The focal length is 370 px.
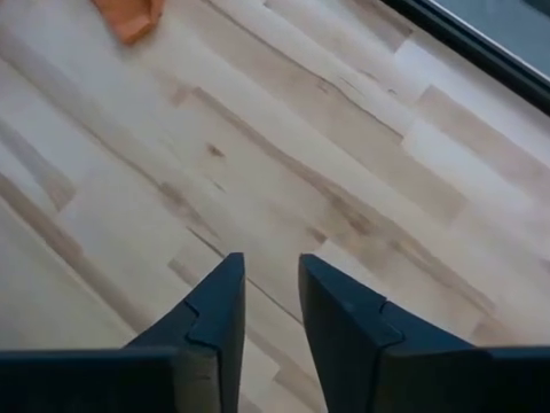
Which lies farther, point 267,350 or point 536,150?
point 536,150

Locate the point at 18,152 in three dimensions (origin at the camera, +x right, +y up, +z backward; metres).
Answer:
(-0.292, 0.062, -0.401)

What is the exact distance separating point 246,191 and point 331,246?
111mm

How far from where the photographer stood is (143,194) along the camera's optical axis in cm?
40.3

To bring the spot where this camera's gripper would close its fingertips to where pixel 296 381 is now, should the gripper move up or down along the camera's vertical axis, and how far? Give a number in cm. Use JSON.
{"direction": "down", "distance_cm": 16.0}

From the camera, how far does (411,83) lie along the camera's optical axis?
17.98 inches

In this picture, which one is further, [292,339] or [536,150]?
[536,150]

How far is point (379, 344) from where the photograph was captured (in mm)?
63

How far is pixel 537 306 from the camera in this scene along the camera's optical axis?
16.68 inches

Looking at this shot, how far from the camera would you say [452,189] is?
43.7 cm

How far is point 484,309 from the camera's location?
417mm

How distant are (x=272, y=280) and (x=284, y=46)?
10.95 inches

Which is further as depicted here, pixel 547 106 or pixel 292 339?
pixel 547 106

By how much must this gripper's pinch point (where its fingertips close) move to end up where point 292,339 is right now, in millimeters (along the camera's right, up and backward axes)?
(16, -119, -279)

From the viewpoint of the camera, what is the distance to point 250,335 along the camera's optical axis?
38.4 centimetres

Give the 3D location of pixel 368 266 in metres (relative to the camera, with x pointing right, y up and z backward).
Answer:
(0.101, -0.065, -0.411)

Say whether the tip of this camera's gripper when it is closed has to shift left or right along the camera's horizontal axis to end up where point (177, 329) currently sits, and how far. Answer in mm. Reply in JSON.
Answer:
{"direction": "left", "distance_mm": 18}

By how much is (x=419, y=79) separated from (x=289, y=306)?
12.18 inches

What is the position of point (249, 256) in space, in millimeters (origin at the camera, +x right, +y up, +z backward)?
(-28, -54, -400)

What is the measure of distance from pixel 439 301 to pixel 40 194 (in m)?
0.453

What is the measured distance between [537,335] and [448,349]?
453 mm

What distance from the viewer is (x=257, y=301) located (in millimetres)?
392

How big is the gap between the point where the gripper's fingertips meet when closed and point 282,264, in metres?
0.296

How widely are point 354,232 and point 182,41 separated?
303mm

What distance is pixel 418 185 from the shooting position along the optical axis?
43.4 centimetres
